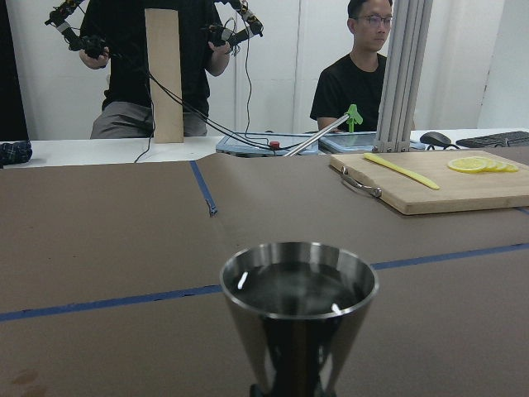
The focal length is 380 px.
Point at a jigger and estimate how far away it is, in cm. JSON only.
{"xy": [298, 297], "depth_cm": 13.6}
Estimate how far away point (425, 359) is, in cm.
25.4
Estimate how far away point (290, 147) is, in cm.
110.5
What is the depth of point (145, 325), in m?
0.277
